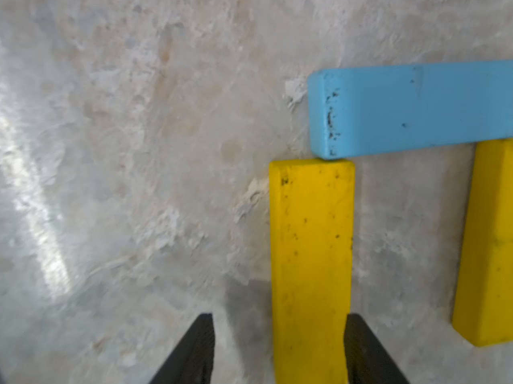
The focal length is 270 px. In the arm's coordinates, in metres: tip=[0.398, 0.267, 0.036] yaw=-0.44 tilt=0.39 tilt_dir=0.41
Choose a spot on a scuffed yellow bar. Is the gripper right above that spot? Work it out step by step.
Scuffed yellow bar: at (310, 258)
Where the gripper would land: (280, 318)
Gap right in the picture: about 0.011 m
Gap up in the picture: about 0.021 m
Picture right, in the arm's axes = (cos(yaw), sin(yaw)) = (cos(-0.44), sin(-0.44)) = (0.905, -0.426)
Picture up, in the arm's axes = (-sin(yaw), cos(yaw)) = (0.426, 0.905)
Move = gap right * picture right + gap up * picture up = 0.011 * (0.905, -0.426) + 0.021 * (0.426, 0.905) = (0.019, 0.014) m
New position = tip + move = (0.398, 0.267) + (0.019, 0.014) = (0.417, 0.281) m
Distance to move = sqrt(0.019^2 + 0.014^2) = 0.024 m
Lined up (within 0.02 m)? 0.024 >= 0.02, so no
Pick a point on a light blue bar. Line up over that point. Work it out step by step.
Light blue bar: at (419, 109)
Where the gripper would land: (280, 318)
Gap right in the picture: about 0.052 m
Gap up in the picture: about 0.072 m
Picture right, in the arm's axes = (cos(yaw), sin(yaw)) = (cos(-0.44), sin(-0.44)) = (0.905, -0.426)
Picture up, in the arm's axes = (-sin(yaw), cos(yaw)) = (0.426, 0.905)
Move = gap right * picture right + gap up * picture up = 0.052 * (0.905, -0.426) + 0.072 * (0.426, 0.905) = (0.078, 0.043) m
New position = tip + move = (0.398, 0.267) + (0.078, 0.043) = (0.476, 0.310) m
Distance to move = sqrt(0.078^2 + 0.043^2) = 0.089 m
Already lined up (within 0.02 m)? 0.089 >= 0.02, so no
